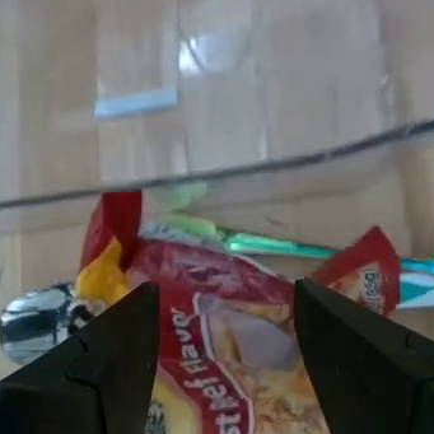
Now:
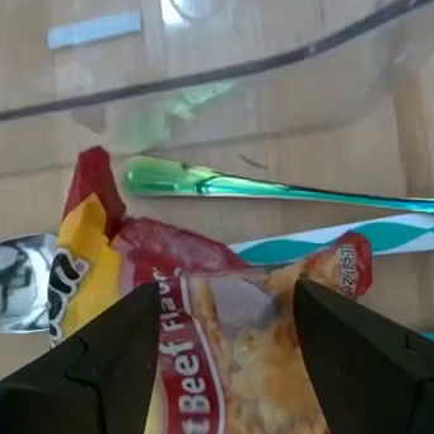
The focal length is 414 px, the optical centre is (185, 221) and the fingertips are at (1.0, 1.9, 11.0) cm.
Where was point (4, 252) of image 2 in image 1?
[54, 294]
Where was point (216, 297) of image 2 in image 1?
[238, 343]
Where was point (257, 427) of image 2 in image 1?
out of view
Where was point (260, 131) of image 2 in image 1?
[280, 196]
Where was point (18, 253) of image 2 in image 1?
[66, 295]
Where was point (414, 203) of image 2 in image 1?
[419, 262]
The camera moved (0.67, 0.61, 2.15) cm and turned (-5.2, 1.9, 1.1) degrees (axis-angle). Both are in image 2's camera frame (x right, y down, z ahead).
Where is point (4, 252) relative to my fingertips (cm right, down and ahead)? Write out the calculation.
Same point in image 1: (54, 294)
Lens distortion: small
With the camera's turn undone = (54, 294) rotated by (5.2, -1.9, -1.1) degrees = (41, 259)
Parallax in x = 41 - 4 = 37 px
Pixels from centre = 41 - 185 = -144 px
Depth = (focal length * move right - pixels from centre * move ahead) / parallax = (414 * 0.67 - (-144) * 2.15) / 37 = (277.38 - (-309.6)) / 37 = 586.98 / 37 = 15.9 cm
Right of the camera = (x - centre x) * depth / focal length = (4 - 185) * 15.9 / 414 = -7.0 cm
Down from the camera = (y - centre y) * depth / focal length = (252 - 221) * 15.9 / 414 = 1.2 cm
From the fingertips = (right, down, depth) - fingertips = (-7.0, 1.2, 15.9) - (1.0, 1.9, 11.0) = (-8.0, -0.7, 4.9) cm
Would the fingertips close on that exact spot? no
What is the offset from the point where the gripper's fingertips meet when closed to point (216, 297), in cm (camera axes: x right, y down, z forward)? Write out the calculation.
Same point in image 1: (238, 343)
Lens distortion: small
With the camera's turn undone = (238, 343) rotated by (5.2, -1.9, -1.1) degrees = (225, 302)
Parallax in x = 225 - 216 = 9 px, too small to triangulate
Depth ≈ 10.5 cm
Right of the camera = (x - centre x) * depth / focal length = (216 - 185) * 10.5 / 414 = 0.8 cm
Down from the camera = (y - centre y) * depth / focal length = (297 - 221) * 10.5 / 414 = 1.9 cm
From the fingertips = (right, down, depth) - fingertips = (0.8, 1.9, 10.5) - (1.0, 1.9, 11.0) = (-0.2, 0.0, -0.5) cm
Would the fingertips close on that exact spot? yes
